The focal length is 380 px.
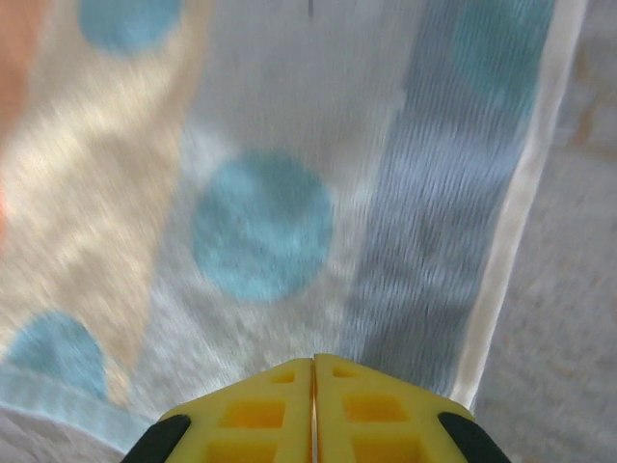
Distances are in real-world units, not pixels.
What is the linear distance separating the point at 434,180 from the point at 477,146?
15 millimetres

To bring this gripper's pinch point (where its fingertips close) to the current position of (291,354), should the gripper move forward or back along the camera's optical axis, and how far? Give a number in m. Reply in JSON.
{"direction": "forward", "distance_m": 0.023}

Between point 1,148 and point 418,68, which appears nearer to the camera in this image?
point 418,68

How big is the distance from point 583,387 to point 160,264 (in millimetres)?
130

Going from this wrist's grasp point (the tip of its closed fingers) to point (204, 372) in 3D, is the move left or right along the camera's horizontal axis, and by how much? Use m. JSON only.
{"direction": "left", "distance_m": 0.036}

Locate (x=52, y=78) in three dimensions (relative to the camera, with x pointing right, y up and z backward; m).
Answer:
(-0.094, 0.056, -0.136)

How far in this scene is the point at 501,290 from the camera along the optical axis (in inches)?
4.08

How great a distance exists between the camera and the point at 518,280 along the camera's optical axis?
0.10 meters

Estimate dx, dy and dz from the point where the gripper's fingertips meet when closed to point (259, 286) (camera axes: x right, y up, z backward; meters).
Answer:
(-0.017, 0.018, -0.025)

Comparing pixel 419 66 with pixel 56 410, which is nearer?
pixel 419 66

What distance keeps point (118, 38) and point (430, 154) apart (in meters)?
0.11

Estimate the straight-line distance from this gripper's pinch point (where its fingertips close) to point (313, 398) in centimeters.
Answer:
2.1

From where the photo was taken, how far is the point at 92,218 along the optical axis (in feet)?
0.43

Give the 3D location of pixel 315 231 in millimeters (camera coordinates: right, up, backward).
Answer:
(2, 0, -115)

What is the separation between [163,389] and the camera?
0.415 ft

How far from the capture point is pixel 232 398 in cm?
7.0

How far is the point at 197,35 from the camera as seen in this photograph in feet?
0.40

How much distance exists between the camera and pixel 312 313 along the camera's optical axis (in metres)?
0.12

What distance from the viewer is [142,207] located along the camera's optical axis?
12.8 cm

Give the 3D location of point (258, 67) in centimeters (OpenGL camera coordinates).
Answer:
(-1.6, 5.2, -11.8)

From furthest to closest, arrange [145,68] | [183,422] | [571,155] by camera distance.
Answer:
1. [145,68]
2. [571,155]
3. [183,422]

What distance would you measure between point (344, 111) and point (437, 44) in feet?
0.10

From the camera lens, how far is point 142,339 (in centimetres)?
12.8

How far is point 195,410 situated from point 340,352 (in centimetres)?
5.6

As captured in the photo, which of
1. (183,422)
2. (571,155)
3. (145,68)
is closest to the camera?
(183,422)

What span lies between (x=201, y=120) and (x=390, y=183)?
0.211ft

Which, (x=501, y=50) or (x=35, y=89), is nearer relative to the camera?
(x=501, y=50)
